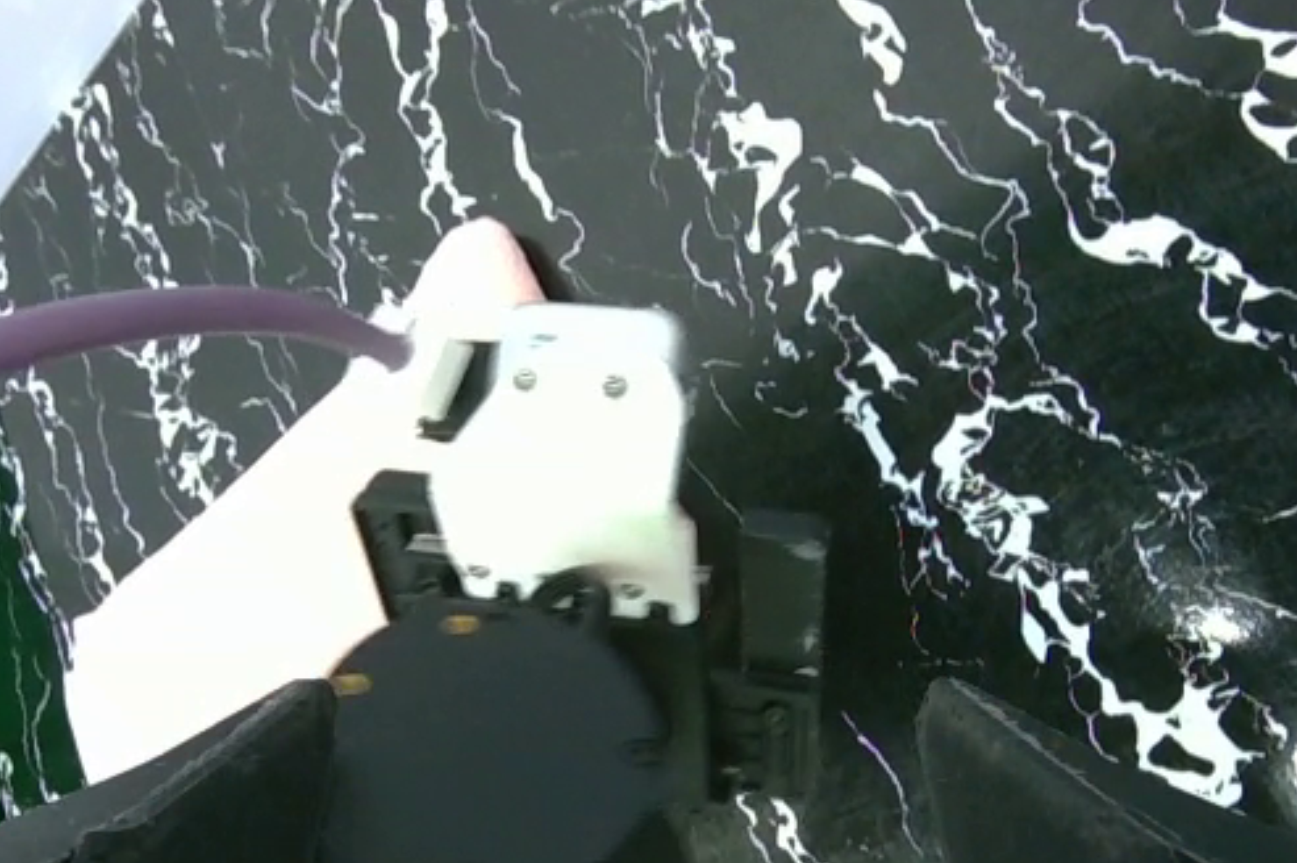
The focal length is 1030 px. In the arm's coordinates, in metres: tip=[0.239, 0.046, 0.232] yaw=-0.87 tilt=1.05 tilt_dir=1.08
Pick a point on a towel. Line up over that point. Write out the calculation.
Towel: pixel (261, 595)
Spot straight below the gripper: (999, 668)
Error right in the image ≈ -0.337 m
Error up in the image ≈ 0.033 m
Image right, in the arm's axes = (cos(yaw), sin(yaw)) = (cos(-0.87), sin(-0.87)) = (0.645, -0.764)
Image up, in the arm's axes = (-sin(yaw), cos(yaw)) = (0.764, 0.645)
Move = error right * image right + error up * image up = -0.337 * (0.645, -0.764) + 0.033 * (0.764, 0.645) = (-0.192, 0.279) m
Target = tip + move = (0.239, 0.046) + (-0.192, 0.279) = (0.047, 0.325) m
Distance to move = sqrt((-0.192)^2 + 0.279^2) = 0.339 m
Lined up before moving (within 0.02 m)? 0.339 >= 0.02, so no
